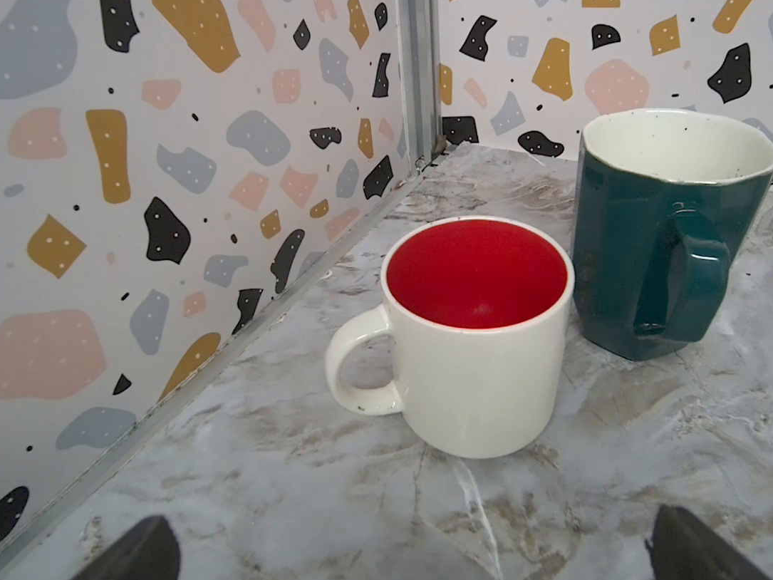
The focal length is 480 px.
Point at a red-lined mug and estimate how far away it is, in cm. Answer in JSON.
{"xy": [476, 276], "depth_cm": 25.2}
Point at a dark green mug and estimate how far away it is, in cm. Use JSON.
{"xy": [665, 193], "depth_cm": 19.9}
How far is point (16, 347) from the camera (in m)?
0.249
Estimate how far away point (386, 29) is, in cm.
46.8
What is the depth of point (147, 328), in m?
0.312
